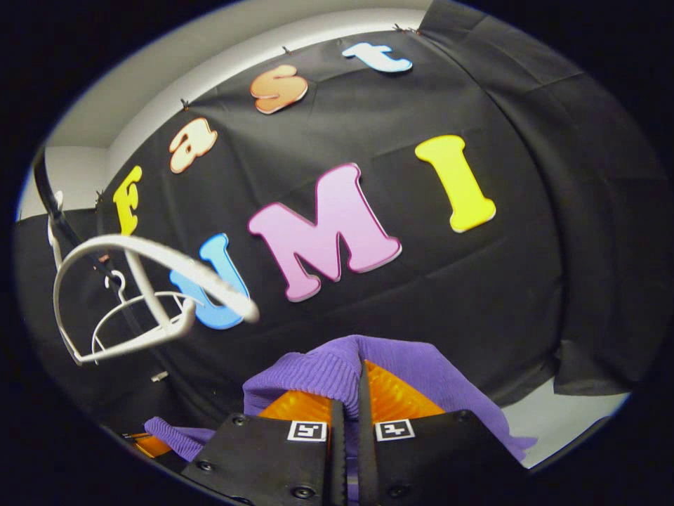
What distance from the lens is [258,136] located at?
573mm

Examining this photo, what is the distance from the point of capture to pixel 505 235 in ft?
1.609

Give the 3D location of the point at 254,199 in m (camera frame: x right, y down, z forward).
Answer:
(-0.234, -0.172, 0.588)

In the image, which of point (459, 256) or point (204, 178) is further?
point (204, 178)

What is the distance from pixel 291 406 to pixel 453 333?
60.7 centimetres

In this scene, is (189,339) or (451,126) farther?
(189,339)

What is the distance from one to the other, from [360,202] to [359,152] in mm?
160

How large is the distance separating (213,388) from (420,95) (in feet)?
4.891

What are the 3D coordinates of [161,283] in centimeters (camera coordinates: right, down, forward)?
(-67.6, 12.6, 66.2)

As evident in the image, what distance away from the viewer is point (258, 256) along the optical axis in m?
0.599

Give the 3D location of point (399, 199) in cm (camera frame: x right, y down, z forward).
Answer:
(15.4, -15.1, 53.1)

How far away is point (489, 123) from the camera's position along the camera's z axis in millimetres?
461

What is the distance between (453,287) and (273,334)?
53.6cm

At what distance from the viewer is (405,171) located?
522mm

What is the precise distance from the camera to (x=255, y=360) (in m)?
0.636

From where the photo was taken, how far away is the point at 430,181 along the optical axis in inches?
20.27

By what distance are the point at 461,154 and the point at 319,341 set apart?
0.715 metres

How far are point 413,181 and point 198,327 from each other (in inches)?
34.32

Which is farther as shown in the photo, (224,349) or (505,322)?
(224,349)

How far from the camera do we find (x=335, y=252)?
56.5 centimetres

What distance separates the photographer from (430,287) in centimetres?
53.8
